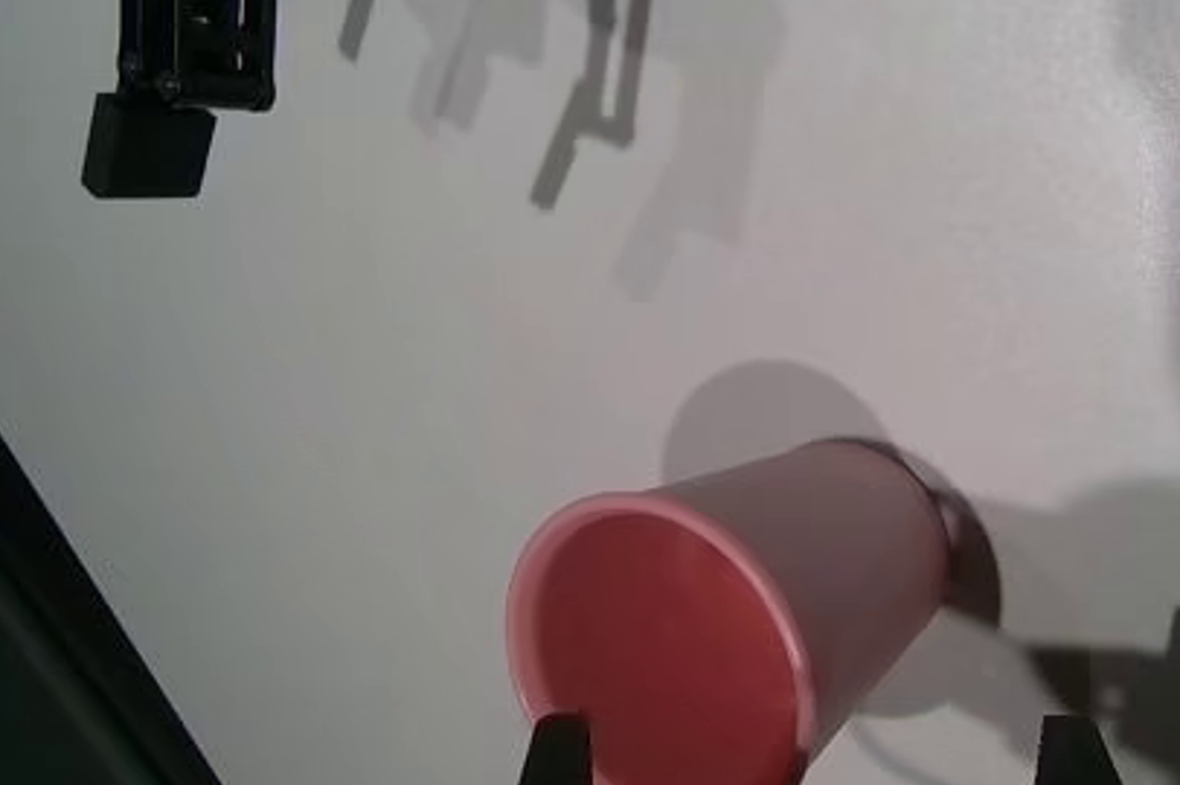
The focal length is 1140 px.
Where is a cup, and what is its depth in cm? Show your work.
Location: (710, 649)
Opposite edges: (522, 706), (942, 600)
Size in pixels = sqrt((942 - 522)^2 + (706 - 600)^2) = 433 px
Real size ≈ 9.3 cm
Distance = focal length * real size / size in pixels = 1140 * 9.3 / 433 = 24.5 cm
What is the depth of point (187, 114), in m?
0.202
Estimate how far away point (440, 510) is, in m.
0.347
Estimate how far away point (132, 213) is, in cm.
40.1
